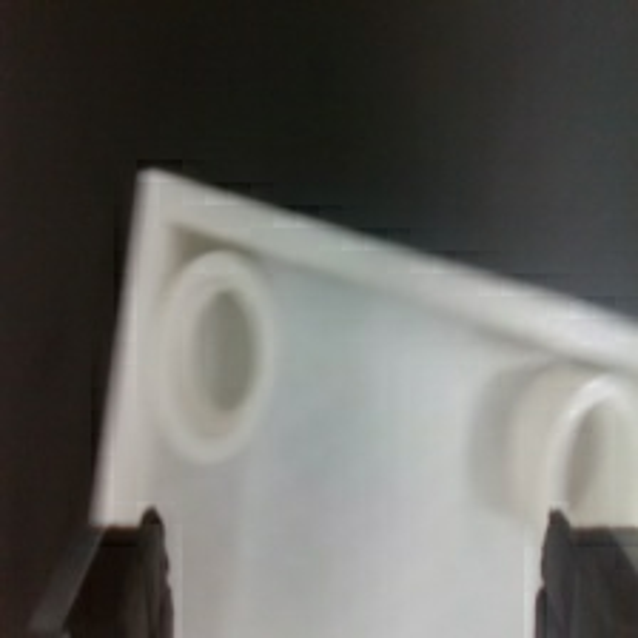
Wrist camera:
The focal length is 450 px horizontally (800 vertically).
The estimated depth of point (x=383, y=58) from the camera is 0.158 metres.
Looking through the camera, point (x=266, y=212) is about 0.159 metres away.
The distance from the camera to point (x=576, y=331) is 0.164 metres.
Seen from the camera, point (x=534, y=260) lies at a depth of 0.163 metres.
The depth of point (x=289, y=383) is 0.160 metres.
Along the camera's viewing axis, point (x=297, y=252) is 0.159 metres out.
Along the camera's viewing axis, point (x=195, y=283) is 0.158 metres out.
